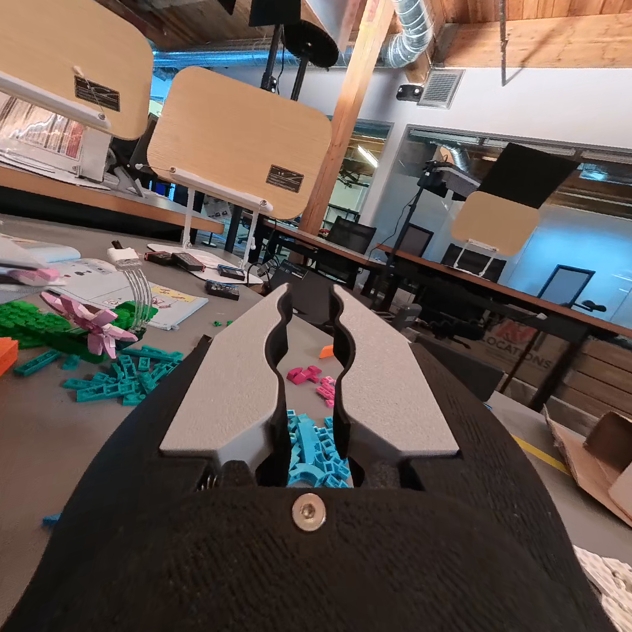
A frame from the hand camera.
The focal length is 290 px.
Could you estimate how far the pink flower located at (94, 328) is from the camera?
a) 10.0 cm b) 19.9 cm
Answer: b)
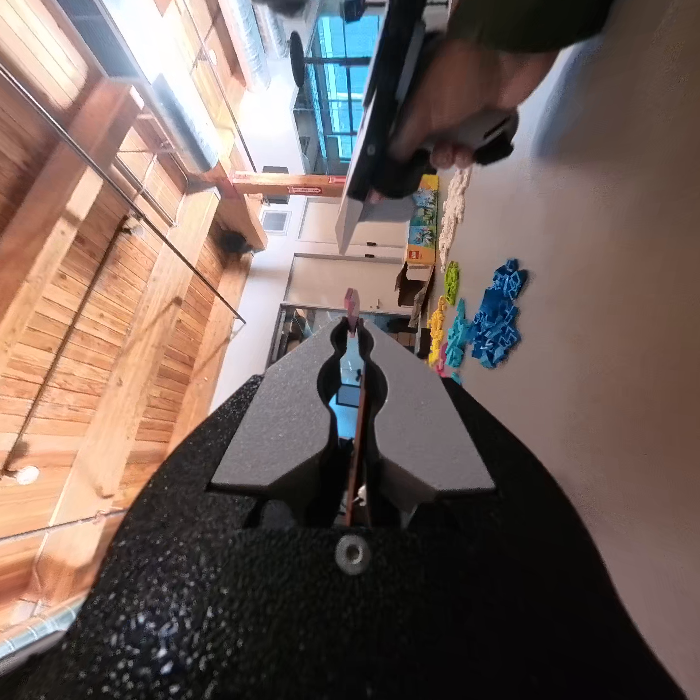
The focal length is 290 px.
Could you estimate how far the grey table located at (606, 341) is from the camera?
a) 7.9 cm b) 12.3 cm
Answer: b)
